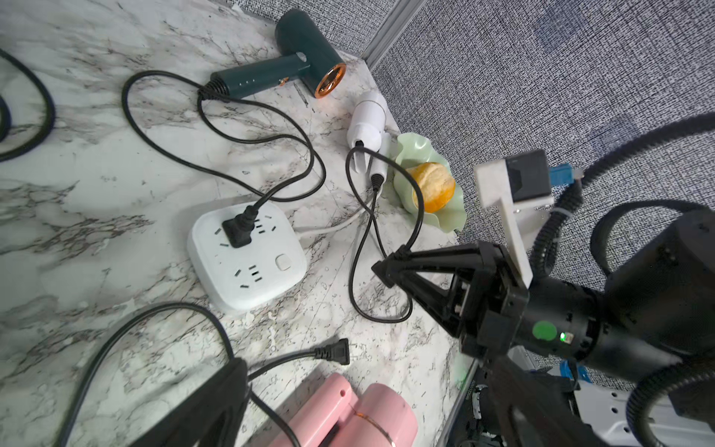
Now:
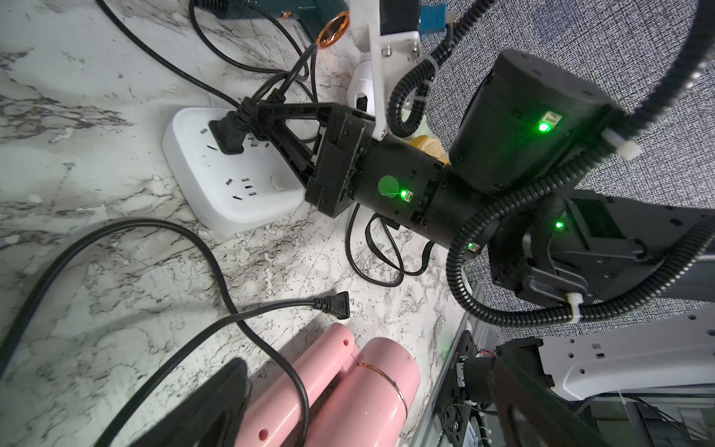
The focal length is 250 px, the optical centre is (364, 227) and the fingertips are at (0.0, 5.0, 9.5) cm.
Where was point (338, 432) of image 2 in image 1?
out of view
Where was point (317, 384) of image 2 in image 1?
[312, 438]
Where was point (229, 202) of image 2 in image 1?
[238, 292]
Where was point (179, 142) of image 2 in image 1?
[197, 247]
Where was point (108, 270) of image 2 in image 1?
[137, 353]
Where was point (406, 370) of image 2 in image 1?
[400, 420]
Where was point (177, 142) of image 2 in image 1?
[195, 247]
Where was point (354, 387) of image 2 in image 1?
[350, 438]
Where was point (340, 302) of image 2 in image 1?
[340, 349]
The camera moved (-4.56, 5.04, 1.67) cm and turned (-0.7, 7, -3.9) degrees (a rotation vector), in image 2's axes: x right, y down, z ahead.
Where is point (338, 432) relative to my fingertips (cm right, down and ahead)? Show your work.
Same point in image 1: out of view, so can't triangulate
Estimated depth ~ 17.8 cm
Right of the camera ~ -1.9 cm
Down from the camera ~ 13.7 cm
From the fingertips = (right, down, depth) - fingertips = (-1.9, 13.7, 17.8) - (0.0, 5.0, 9.5) = (-1.9, 8.7, 8.3) cm
If I closed now, would that point be between the fingertips? no
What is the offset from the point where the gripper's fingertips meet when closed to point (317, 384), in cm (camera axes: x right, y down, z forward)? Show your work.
Same point in image 1: (312, 438)
Lens distortion: small
Corrected for the turn = (312, 438) rotated by (0.7, -7, 3.9) degrees = (265, 435)
Shift in x = 265 - 317 = -52 px
Pixels from centre = 265 - 364 = -99 px
Depth = (focal length * move right - pixels from centre * move ahead) / shift = (250 * (-4.56) - (-99) * 1.67) / (-52) = (-1140 - (-165.33)) / (-52) = -974.67 / (-52) = 18.7 cm
Right of the camera ~ -3.6 cm
Down from the camera ~ 10.9 cm
From the fingertips = (right, down, depth) - fingertips = (-3.6, 10.9, 18.7) - (0.0, 5.0, 9.5) = (-3.6, 5.9, 9.2) cm
If I closed now, would that point be between the fingertips? no
